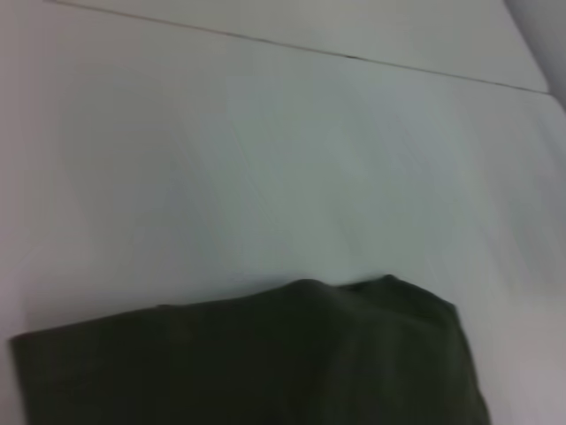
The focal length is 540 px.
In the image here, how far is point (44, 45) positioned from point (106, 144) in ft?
0.222

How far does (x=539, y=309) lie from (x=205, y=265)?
0.354m

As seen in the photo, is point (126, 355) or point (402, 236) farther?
point (402, 236)

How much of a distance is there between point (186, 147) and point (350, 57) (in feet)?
0.778

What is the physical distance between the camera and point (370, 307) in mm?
321

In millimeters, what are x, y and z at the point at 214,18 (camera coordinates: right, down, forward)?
(-47, -150, 412)

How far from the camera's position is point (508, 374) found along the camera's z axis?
43.2cm

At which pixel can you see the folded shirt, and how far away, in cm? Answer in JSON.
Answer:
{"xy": [265, 364], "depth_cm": 25.9}

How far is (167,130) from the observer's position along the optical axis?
0.335 meters

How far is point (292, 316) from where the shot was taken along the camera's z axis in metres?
0.292

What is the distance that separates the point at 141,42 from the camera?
1.166 feet

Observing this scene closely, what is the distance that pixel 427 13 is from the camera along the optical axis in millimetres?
663

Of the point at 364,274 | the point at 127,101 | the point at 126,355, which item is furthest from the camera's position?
the point at 364,274

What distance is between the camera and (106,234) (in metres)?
0.279

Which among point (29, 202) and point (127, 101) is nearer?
point (29, 202)

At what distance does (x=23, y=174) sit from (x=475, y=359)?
33.9 centimetres

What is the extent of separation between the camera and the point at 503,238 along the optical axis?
52.6 cm

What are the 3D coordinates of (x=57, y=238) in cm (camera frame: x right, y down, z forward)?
(-10.6, 1.1, 26.3)
